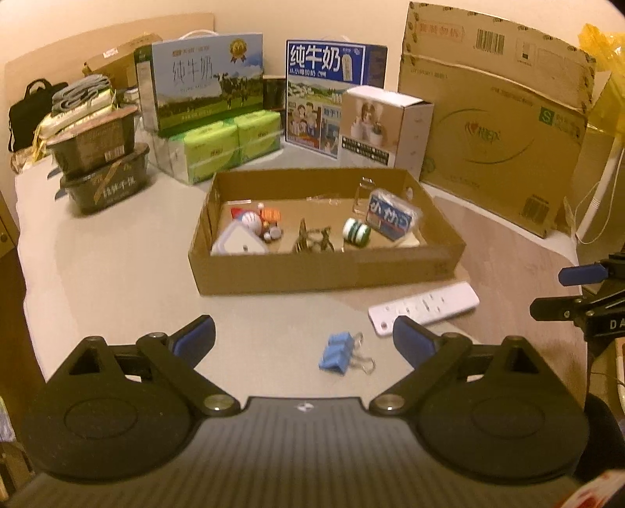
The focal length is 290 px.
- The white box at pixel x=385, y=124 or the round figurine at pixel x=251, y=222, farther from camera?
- The white box is the farther one.
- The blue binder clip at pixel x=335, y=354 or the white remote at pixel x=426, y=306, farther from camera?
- The white remote is the farther one.
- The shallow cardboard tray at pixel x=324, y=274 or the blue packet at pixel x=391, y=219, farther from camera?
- The blue packet is the farther one.
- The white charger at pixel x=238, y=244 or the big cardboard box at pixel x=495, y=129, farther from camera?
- The big cardboard box is the farther one.
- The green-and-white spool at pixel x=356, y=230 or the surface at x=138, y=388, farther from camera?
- The green-and-white spool at pixel x=356, y=230 is the farther one.
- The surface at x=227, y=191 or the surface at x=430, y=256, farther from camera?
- The surface at x=227, y=191 is the farther one.
